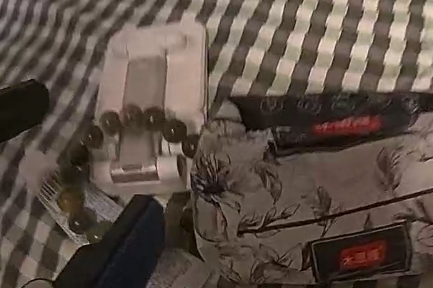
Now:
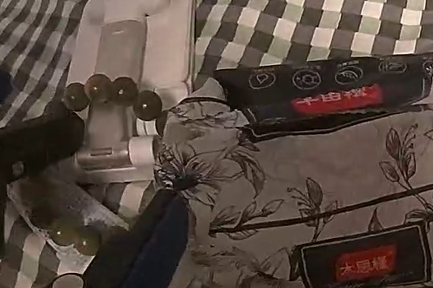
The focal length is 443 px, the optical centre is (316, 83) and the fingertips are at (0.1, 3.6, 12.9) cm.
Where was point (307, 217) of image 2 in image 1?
[319, 218]
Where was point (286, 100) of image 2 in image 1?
[298, 123]
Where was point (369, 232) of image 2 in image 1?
[364, 230]
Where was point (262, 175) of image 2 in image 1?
[280, 185]
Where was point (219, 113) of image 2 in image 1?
[245, 131]
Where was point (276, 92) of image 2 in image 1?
[283, 116]
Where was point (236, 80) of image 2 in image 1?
[249, 105]
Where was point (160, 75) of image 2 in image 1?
[180, 104]
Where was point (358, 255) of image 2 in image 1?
[356, 249]
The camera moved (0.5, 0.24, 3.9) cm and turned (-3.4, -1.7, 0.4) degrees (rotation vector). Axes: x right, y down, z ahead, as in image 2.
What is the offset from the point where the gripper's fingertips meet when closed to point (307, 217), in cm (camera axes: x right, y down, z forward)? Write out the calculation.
Same point in image 1: (319, 218)
Lens distortion: small
Without the rotation = (319, 218) rotated by (3.4, 1.7, -0.4) degrees = (333, 190)
Parallax in y = 190 - 217 = -27 px
Pixels from centre = 190 - 83 = 107 px
Depth = (focal length · move down - pixels from centre · move ahead) / parallax = (443 · 0.24 - 107 · 3.9) / (-27) = (106.32 - 417.3) / (-27) = -310.98 / (-27) = 11.5 cm
Right of the camera = (x - centre x) · depth / focal length = (307 - 316) · 11.5 / 443 = -0.2 cm
Down from the camera = (y - centre y) · depth / focal length = (217 - 83) · 11.5 / 443 = 3.5 cm
From the fingertips = (right, down, depth) - fingertips = (-0.2, 3.5, 11.5) - (0.1, 3.6, 12.9) = (-0.3, -0.1, -1.4) cm
Would closing now pinch that exact spot? yes
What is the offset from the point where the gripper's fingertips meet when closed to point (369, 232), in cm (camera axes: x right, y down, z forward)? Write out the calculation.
Same point in image 1: (364, 230)
Lens distortion: too large to triangulate
Depth by eye ≈ 12.1 cm
Right of the camera ≈ 1.5 cm
Down from the camera ≈ 4.3 cm
From the fingertips = (right, down, depth) - fingertips = (1.5, 4.3, 12.1) - (0.1, 3.6, 12.9) = (1.4, 0.7, -0.8) cm
Would closing now pinch that exact spot? yes
